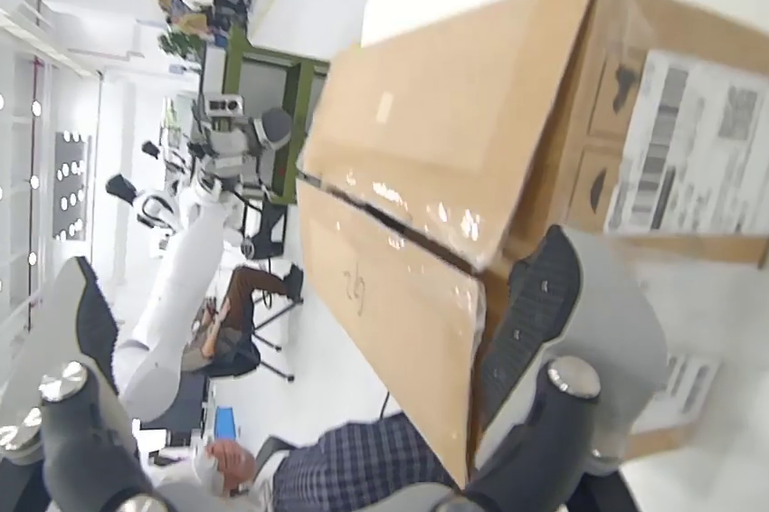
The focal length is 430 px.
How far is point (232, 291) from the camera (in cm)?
292.7
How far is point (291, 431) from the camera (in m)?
2.924
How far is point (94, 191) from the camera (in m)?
6.085
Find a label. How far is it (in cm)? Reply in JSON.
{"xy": [716, 155], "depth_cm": 18.2}
